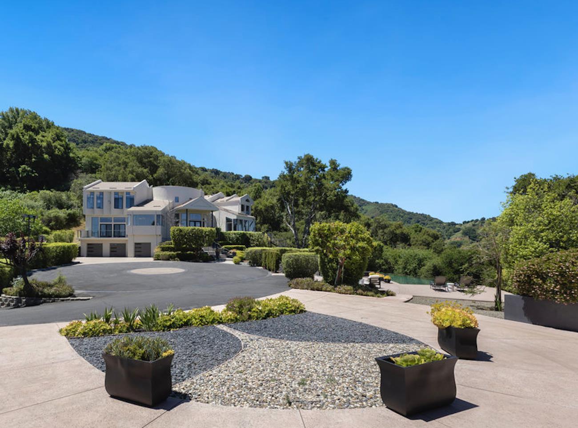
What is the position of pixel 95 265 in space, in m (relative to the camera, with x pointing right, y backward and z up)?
(-15.58, -26.52, -4.13)

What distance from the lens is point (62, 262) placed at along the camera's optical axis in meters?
27.4

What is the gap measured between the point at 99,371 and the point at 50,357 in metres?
1.53

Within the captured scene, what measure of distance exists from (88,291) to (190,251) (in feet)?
54.5

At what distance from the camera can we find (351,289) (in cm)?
1516

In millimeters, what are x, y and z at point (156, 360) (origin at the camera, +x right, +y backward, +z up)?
(-1728, -4289, -1907)

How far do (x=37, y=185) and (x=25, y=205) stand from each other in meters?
22.5

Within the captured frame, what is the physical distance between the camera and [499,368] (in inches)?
236

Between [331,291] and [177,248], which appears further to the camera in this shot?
[177,248]

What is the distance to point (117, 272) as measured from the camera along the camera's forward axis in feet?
71.6

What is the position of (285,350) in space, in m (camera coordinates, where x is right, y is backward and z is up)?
(-0.08, -6.71, -2.77)

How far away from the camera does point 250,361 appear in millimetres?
6059

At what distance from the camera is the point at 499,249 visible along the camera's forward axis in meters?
14.5

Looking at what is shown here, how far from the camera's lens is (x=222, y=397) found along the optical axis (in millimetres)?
4625

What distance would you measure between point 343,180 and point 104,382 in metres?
42.3

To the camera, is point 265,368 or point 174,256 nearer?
point 265,368

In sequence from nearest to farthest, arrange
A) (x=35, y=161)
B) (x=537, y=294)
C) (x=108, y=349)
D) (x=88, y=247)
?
(x=108, y=349), (x=537, y=294), (x=88, y=247), (x=35, y=161)

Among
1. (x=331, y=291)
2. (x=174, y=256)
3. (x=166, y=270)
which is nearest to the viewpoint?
(x=331, y=291)

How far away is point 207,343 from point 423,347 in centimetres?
461

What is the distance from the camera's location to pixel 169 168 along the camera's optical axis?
6825 cm

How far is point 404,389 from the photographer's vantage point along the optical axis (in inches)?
160

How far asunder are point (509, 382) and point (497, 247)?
1100cm

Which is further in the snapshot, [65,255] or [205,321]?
[65,255]
